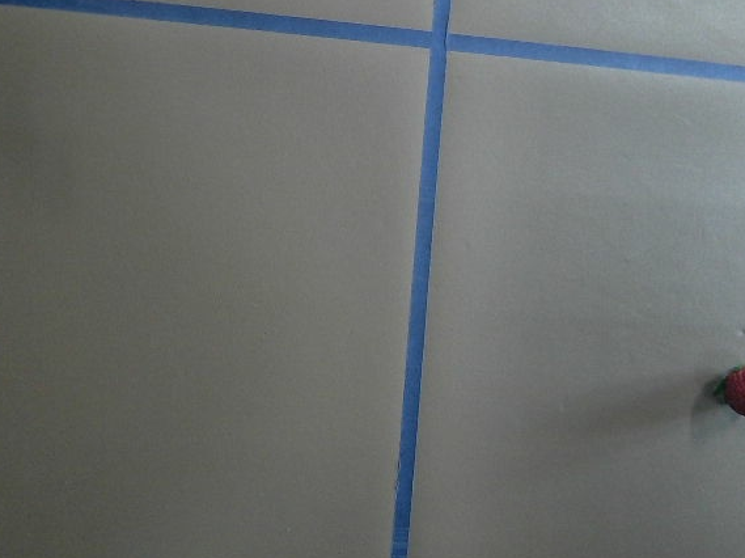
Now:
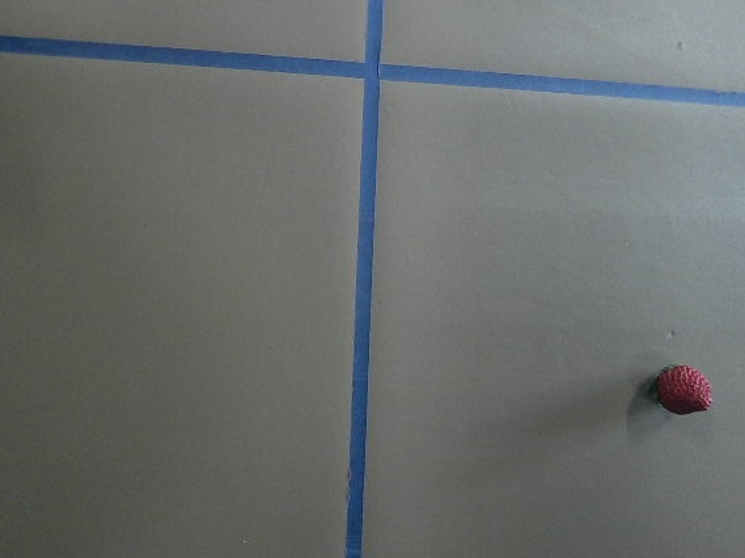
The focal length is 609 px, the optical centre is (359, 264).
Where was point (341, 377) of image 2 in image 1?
[393, 365]
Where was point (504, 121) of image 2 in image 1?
[577, 99]
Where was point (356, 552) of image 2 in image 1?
[403, 545]
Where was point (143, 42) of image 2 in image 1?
[198, 3]
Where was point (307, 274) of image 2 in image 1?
[362, 255]
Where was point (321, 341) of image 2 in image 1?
[374, 326]
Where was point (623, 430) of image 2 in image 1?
[686, 430]
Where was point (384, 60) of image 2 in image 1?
[452, 30]
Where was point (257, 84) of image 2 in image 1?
[316, 51]
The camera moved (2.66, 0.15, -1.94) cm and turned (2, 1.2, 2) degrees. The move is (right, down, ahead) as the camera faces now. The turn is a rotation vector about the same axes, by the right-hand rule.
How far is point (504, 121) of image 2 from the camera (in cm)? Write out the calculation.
Match in image 1: (577, 99)
Lens distortion: small
Without the rotation = (577, 99) rotated by (-2, -1.2, -2) degrees = (555, 116)
Shift in x = 555 - 504 = 51 px
Pixels from centre = 555 - 359 = 196 px
Depth = (focal length * move right - pixels from centre * move ahead) / shift = (609 * 2.66 - 196 * (-1.94)) / 51 = (1619.94 - (-380.24)) / 51 = 2000.18 / 51 = 39.2 cm
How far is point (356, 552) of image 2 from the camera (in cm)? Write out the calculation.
Match in image 1: (403, 545)
Lens distortion: small
Without the rotation = (403, 545) rotated by (-2, -1.2, -2) degrees = (401, 569)
Shift in x = 401 - 356 = 45 px
Pixels from centre = 401 - 359 = 42 px
Depth = (focal length * move right - pixels from centre * move ahead) / shift = (609 * 2.66 - 42 * (-1.94)) / 45 = (1619.94 - (-81.48)) / 45 = 1701.42 / 45 = 37.8 cm
